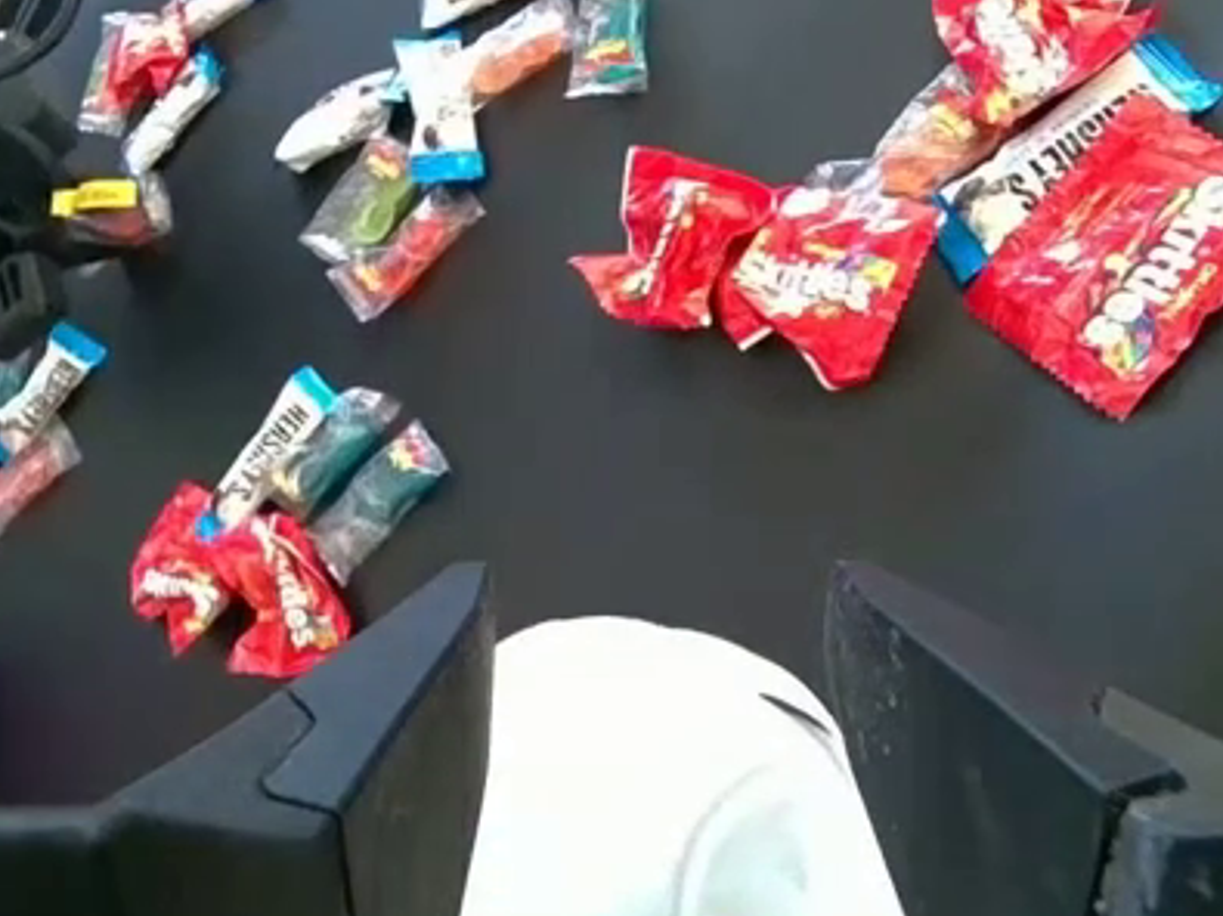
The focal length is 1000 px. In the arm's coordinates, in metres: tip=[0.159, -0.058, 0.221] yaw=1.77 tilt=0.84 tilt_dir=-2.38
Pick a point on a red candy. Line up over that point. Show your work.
Red candy: at (1140, 242)
Going straight down, the gripper lands at: (1000, 700)
Offset right in the picture ~ 0.057 m
Offset up in the picture ~ 0.131 m
Picture right, in the arm's axes = (cos(yaw), sin(yaw)) = (cos(1.77), sin(1.77)) = (-0.198, 0.980)
Picture up, in the arm's axes = (-sin(yaw), cos(yaw)) = (-0.980, -0.198)
Move = offset right * picture right + offset up * picture up = 0.057 * (-0.198, 0.980) + 0.131 * (-0.980, -0.198) = (-0.140, 0.030) m
Target = tip + move = (0.159, -0.058) + (-0.140, 0.030) = (0.019, -0.028) m
Distance to move = sqrt((-0.140)**2 + 0.030**2) = 0.143 m
Lined up before moving (within 0.02 m)? 0.143 >= 0.02, so no
